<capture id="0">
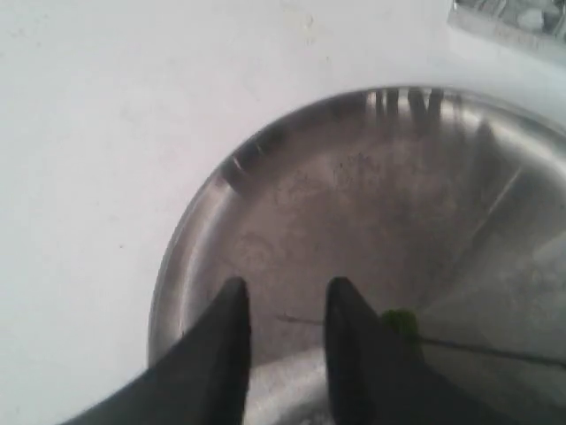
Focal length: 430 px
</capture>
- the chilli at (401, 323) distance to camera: 218 millimetres
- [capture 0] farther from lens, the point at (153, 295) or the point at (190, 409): the point at (153, 295)
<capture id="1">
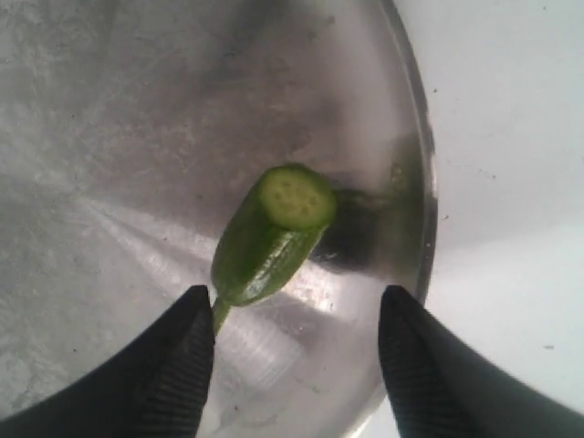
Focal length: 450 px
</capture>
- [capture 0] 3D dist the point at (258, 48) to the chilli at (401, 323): 212 millimetres
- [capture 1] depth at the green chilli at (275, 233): 136 millimetres
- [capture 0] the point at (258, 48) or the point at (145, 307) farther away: the point at (258, 48)
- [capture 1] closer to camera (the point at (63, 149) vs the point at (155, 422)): the point at (155, 422)
